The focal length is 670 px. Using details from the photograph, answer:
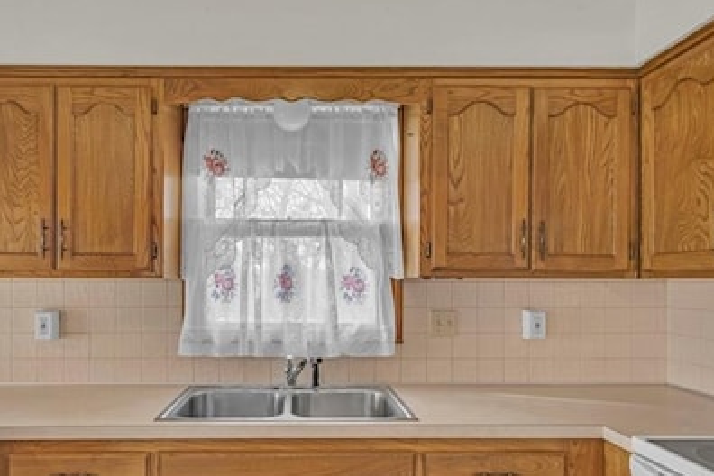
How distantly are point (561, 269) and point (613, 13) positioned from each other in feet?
2.95

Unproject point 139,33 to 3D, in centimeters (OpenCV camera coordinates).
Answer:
(-74, -69, 226)

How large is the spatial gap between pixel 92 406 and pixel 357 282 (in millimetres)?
1029

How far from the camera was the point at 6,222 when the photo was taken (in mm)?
2174

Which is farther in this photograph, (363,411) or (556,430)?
(363,411)

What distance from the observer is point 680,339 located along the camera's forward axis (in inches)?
101

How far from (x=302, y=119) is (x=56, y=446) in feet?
4.45

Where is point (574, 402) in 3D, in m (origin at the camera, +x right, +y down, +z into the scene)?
(0.72, 0.55, 2.24)

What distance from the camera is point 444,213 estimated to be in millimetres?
2305

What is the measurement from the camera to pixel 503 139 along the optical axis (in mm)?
2347

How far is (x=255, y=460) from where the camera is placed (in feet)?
6.08

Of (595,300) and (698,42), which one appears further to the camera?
(595,300)

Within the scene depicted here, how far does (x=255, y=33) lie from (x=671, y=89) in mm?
1342

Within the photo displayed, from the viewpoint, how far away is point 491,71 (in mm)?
2360

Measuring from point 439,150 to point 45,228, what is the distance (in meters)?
1.35

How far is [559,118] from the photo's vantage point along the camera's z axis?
237 cm

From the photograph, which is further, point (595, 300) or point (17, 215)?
point (595, 300)

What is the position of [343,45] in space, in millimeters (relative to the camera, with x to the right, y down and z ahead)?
(-51, -645, 2322)

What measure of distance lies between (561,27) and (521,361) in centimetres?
120

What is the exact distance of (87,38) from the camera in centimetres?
225

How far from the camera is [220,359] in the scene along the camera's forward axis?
8.14 feet
